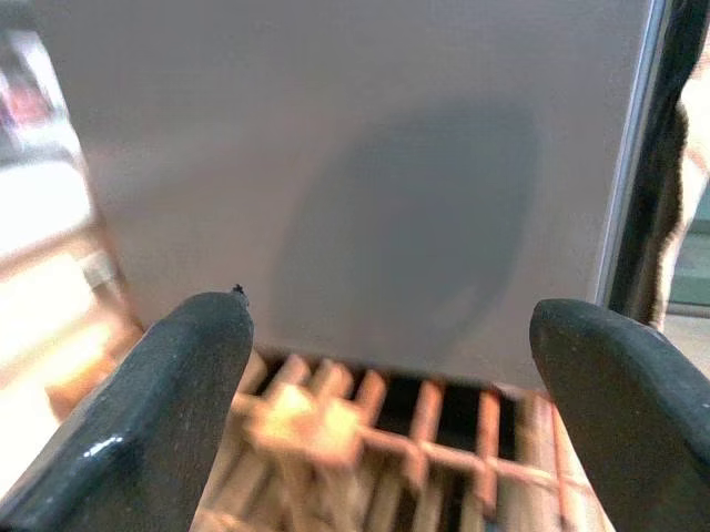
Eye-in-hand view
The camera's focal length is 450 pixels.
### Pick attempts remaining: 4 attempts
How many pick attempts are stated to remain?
There are 4 attempts remaining.

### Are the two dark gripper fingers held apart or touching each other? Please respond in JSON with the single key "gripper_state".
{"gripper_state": "apart"}

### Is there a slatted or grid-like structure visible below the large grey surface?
Yes, there is.

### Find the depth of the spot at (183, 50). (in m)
0.286

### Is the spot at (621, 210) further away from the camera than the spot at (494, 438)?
no

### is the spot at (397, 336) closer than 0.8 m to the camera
yes

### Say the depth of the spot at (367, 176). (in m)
0.290

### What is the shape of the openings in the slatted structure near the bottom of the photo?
The openings are roughly rectangular.

